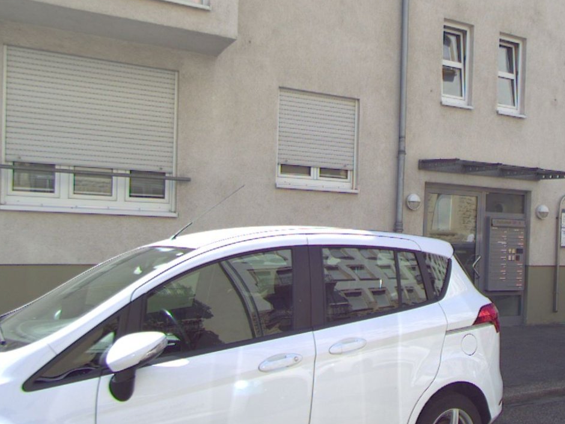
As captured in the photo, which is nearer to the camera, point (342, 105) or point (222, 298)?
point (222, 298)

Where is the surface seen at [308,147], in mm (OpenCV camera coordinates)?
(367, -842, 8114)

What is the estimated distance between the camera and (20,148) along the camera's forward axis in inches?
268

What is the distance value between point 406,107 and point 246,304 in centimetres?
558

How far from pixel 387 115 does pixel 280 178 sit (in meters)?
1.88

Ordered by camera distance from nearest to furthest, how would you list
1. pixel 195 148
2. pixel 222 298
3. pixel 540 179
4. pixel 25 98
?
pixel 222 298 → pixel 25 98 → pixel 195 148 → pixel 540 179

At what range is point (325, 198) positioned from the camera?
322 inches

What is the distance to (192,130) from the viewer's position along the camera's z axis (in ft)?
24.4

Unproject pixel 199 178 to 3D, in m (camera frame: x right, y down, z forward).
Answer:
(-1.01, -0.39, 7.48)

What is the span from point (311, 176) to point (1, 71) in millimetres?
3803

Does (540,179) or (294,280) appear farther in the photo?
(540,179)

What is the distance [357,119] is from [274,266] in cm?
537

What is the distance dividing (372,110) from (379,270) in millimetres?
4730

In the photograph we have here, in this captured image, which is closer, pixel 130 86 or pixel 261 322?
pixel 261 322

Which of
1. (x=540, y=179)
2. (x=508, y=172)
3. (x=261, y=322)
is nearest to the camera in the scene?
(x=261, y=322)

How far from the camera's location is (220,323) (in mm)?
4065

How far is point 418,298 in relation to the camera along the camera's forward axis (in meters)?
3.40

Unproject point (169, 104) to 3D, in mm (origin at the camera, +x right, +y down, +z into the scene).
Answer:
(-1348, -1232, 7394)

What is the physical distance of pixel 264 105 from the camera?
7.83 m

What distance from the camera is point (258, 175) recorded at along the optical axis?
7803 millimetres

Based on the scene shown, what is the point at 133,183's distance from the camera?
7321 mm

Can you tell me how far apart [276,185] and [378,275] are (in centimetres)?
389

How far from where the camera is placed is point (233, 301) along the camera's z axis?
4.19 m
